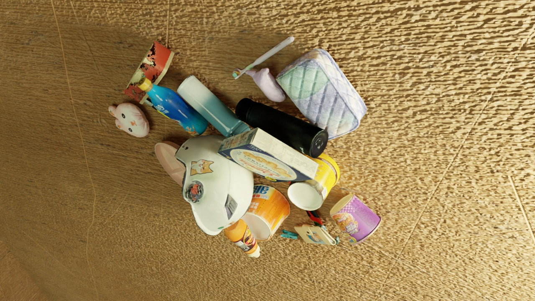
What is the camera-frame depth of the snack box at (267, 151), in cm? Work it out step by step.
Edges: (231, 136), (312, 179)
Real size parallel to the image plane ~ 21.9 cm
Size in the image = sqrt((312 - 231)**2 + (179 - 136)**2) = 92 px
Focal length ~ 380 px
Depth = focal length * real size / size in the image = 380 * 21.9 / 92 = 90.5 cm
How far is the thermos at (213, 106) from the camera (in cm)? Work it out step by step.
Edges: (182, 81), (238, 134)
Real size parallel to the image plane ~ 19.9 cm
Size in the image = sqrt((238 - 182)**2 + (134 - 81)**2) = 77 px
Depth = focal length * real size / size in the image = 380 * 19.9 / 77 = 98.2 cm
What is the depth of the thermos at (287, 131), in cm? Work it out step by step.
Edges: (235, 107), (325, 147)
Real size parallel to the image plane ~ 23.6 cm
Size in the image = sqrt((325 - 235)**2 + (147 - 107)**2) = 98 px
Depth = focal length * real size / size in the image = 380 * 23.6 / 98 = 91.5 cm
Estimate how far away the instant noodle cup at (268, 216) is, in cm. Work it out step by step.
Edges: (281, 193), (251, 232)
Real size parallel to the image plane ~ 14.9 cm
Size in the image = sqrt((281 - 251)**2 + (232 - 193)**2) = 49 px
Depth = focal length * real size / size in the image = 380 * 14.9 / 49 = 115.6 cm
